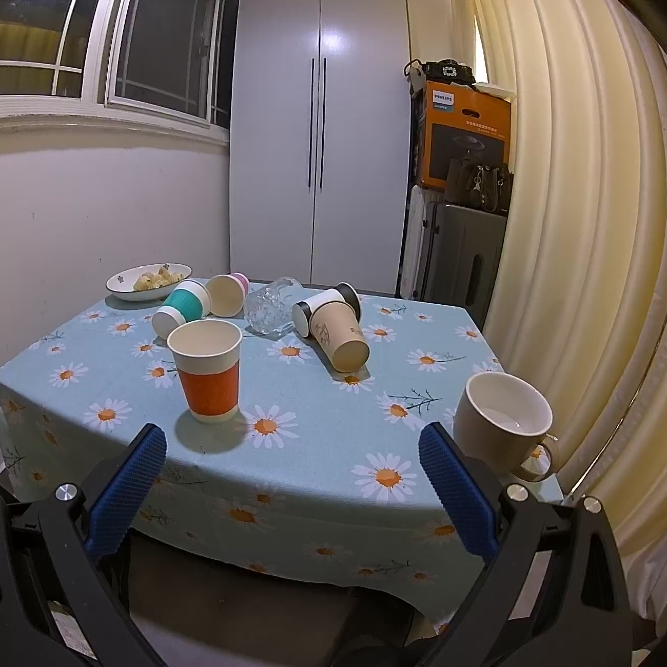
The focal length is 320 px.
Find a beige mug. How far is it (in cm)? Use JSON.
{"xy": [523, 420], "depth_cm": 25.1}
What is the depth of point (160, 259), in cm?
123.1
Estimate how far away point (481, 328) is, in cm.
120.3
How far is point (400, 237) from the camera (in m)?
1.596
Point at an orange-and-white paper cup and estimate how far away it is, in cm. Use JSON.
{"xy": [204, 390], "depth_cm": 28.8}
